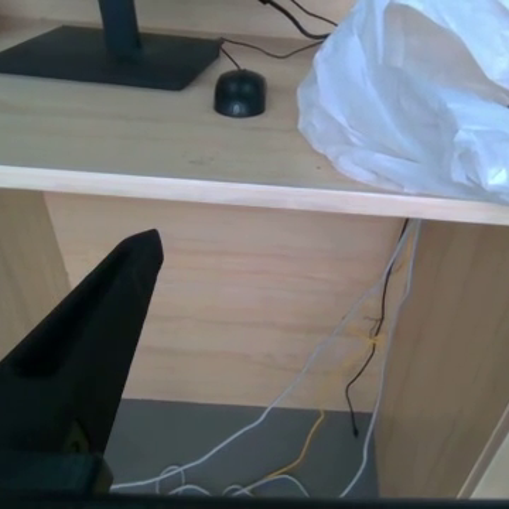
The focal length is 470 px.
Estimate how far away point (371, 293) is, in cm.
99.4
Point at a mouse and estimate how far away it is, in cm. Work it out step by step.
Pixel: (241, 92)
Edge pixels: (216, 91), (265, 95)
Size in the image = sqrt((265 - 216)**2 + (95 - 91)**2) = 49 px
Actual size ~ 4.8 cm
Distance from the camera = focal length * actual size / size in the image = 470 * 4.8 / 49 = 46.0 cm
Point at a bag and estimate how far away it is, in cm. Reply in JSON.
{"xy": [454, 110], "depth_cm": 26.2}
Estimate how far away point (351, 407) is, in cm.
119.0
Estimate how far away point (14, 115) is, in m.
0.421
